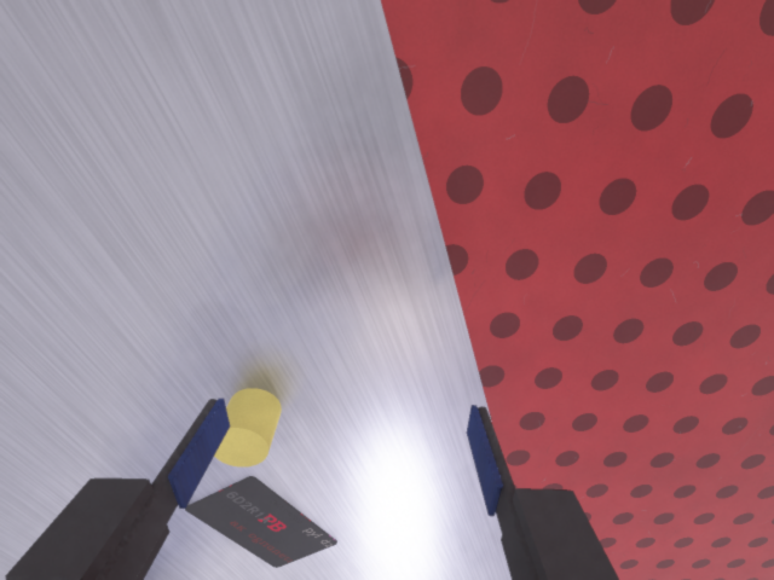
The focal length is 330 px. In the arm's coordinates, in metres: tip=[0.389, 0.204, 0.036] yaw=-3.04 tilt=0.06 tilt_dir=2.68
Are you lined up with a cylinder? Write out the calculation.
Cylinder: pixel (249, 428)
Going straight down, the gripper lands at: (355, 332)
Error right in the image ≈ -0.045 m
Error up in the image ≈ -0.035 m
Image right, in the arm's axes = (cos(yaw), sin(yaw)) = (cos(-3.04), sin(-3.04)) = (-0.995, -0.101)
Image up, in the arm's axes = (-sin(yaw), cos(yaw)) = (0.101, -0.995)
Move = error right · image right + error up · image up = -0.045 · (-0.995, -0.101) + (-0.035) · (0.101, -0.995) = (0.041, 0.039) m
Goal = tip + move = (0.389, 0.204) + (0.041, 0.039) = (0.430, 0.243) m
Distance to move = √(0.041² + 0.039²) = 0.057 m
Lined up (within 0.02 m)? 0.057 ≥ 0.02, so no
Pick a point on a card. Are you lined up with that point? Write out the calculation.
Card: pixel (261, 522)
Going straight down, the gripper lands at: (355, 332)
Error right in the image ≈ -0.060 m
Error up in the image ≈ -0.144 m
Image right, in the arm's axes = (cos(yaw), sin(yaw)) = (cos(-3.04), sin(-3.04)) = (-0.995, -0.101)
Image up, in the arm's axes = (-sin(yaw), cos(yaw)) = (0.101, -0.995)
Move = error right · image right + error up · image up = -0.060 · (-0.995, -0.101) + (-0.144) · (0.101, -0.995) = (0.045, 0.149) m
Goal = tip + move = (0.389, 0.204) + (0.045, 0.149) = (0.434, 0.353) m
Distance to move = √(0.045² + 0.149²) = 0.156 m
Lined up (within 0.02 m)? 0.156 ≥ 0.02, so no
